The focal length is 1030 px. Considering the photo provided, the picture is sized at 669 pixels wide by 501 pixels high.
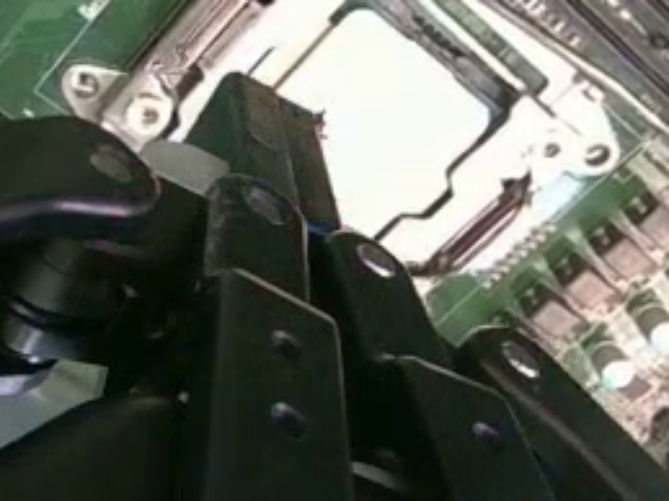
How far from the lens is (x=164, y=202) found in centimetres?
12.0

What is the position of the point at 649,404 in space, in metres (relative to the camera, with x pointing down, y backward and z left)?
(0.038, -0.273, -0.078)

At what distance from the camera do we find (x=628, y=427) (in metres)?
0.276

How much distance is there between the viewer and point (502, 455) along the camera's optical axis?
0.096 metres

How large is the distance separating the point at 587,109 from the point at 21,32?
0.388ft

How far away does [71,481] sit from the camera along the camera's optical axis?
0.245ft

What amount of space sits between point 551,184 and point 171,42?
0.091 metres

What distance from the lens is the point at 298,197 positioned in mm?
140

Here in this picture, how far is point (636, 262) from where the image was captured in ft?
0.785

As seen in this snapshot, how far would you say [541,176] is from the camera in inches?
8.87

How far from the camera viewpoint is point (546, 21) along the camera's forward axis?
211 millimetres

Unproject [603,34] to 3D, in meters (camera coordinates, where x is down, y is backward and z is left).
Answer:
(-0.044, -0.212, -0.053)

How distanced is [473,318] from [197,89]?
0.091 metres

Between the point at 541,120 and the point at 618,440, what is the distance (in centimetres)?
10.9

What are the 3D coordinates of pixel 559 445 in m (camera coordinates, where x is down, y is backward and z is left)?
(0.020, -0.112, -0.023)

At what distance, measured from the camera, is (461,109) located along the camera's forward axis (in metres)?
0.210

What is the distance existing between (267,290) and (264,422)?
0.020m
